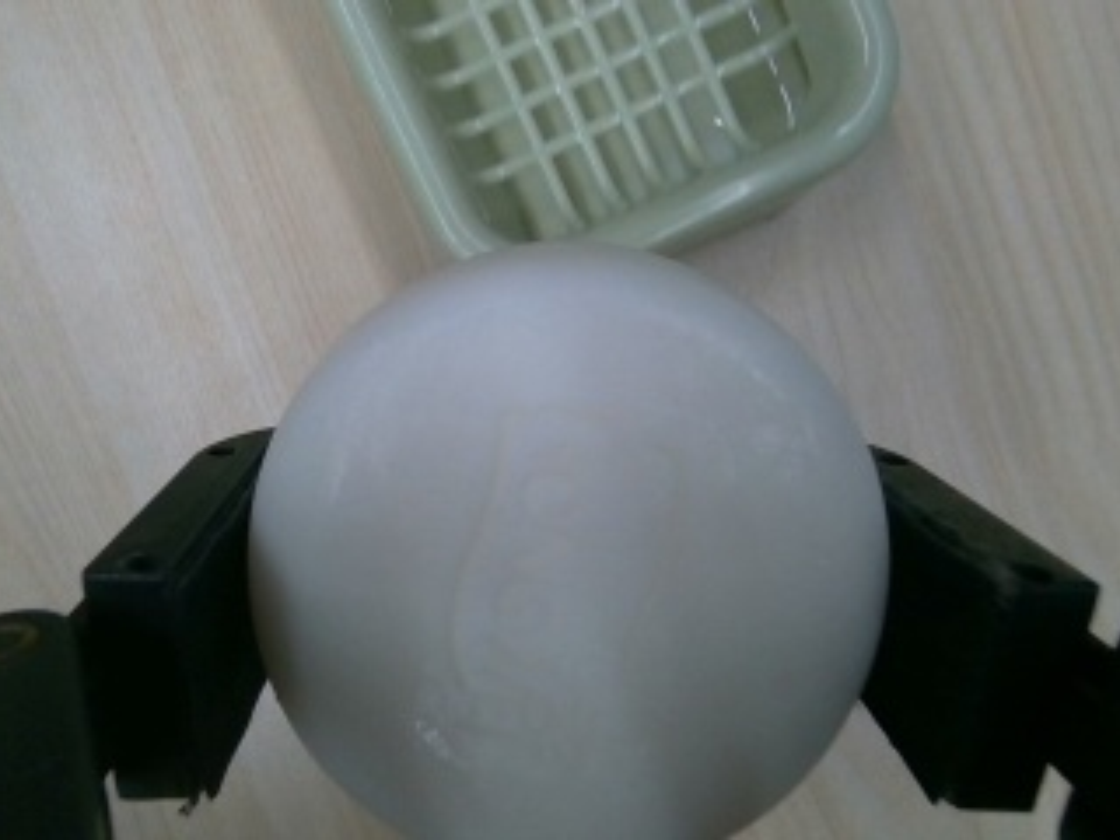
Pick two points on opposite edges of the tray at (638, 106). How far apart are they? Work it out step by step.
Physical span ≈ 8.1 cm
Edge pixels: (390, 127), (876, 127)
Span in pixels = 876 - 390 = 486 px
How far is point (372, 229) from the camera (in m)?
0.159
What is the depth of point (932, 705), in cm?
7.2
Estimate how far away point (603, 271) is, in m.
0.070
